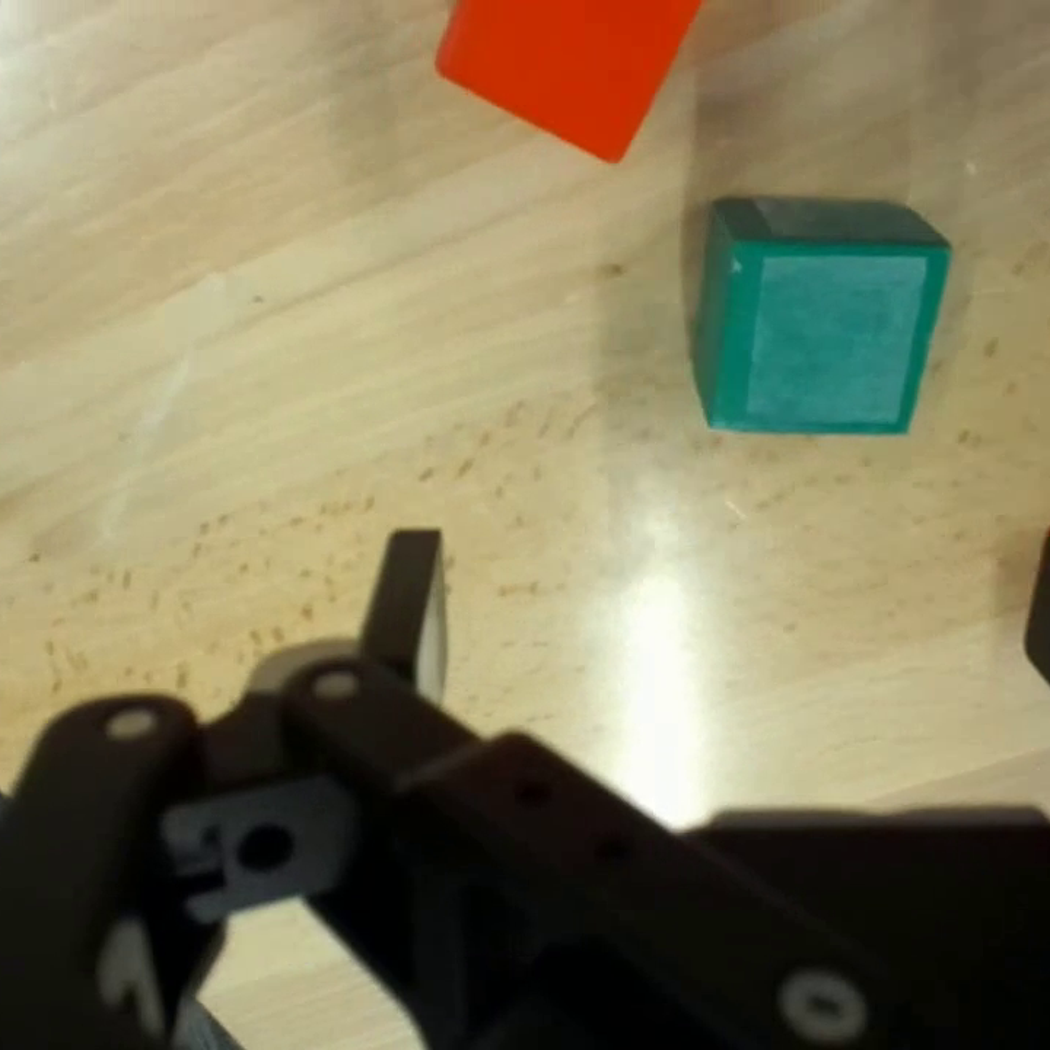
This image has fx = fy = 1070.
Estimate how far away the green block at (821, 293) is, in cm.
17.2
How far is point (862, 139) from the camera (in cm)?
17.5
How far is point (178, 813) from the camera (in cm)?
10.0
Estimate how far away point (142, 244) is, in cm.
18.3
